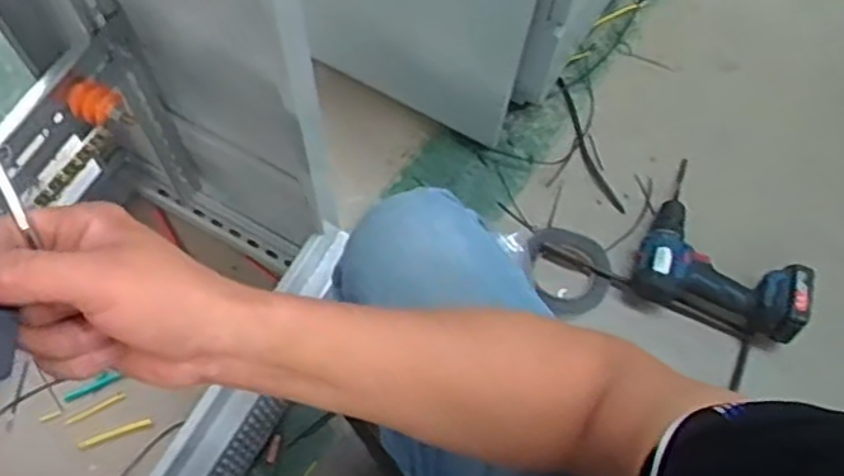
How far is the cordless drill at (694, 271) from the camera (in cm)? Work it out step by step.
Endpoints: (644, 236), (802, 329)
Real size ≈ 25.5 cm
Apparent size = √((802 − 644)² + (329 − 236)²) = 183 px
Focal length ≈ 820 px
Depth = focal length × real size / apparent size = 820 × 25.5 / 183 = 114.3 cm
